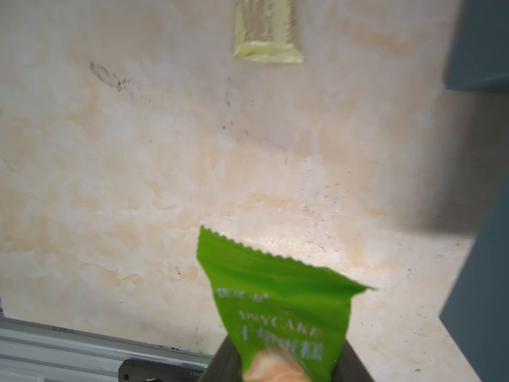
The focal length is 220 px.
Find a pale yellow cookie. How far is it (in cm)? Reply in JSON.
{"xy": [268, 32], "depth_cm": 16.1}
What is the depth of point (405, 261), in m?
0.237
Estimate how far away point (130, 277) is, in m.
0.242
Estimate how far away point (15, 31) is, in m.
0.171
